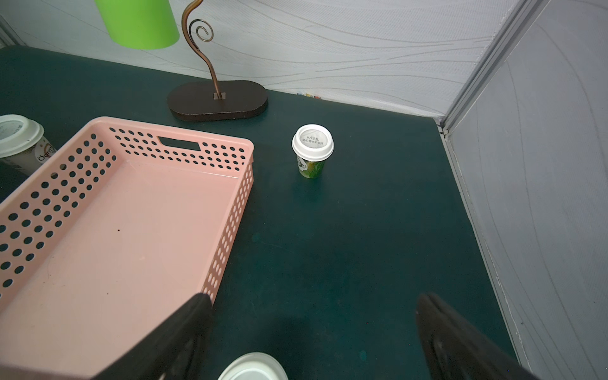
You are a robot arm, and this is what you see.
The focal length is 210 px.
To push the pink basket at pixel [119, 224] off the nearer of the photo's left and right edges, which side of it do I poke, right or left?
right

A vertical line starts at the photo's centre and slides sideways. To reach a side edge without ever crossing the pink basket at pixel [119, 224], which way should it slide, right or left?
right

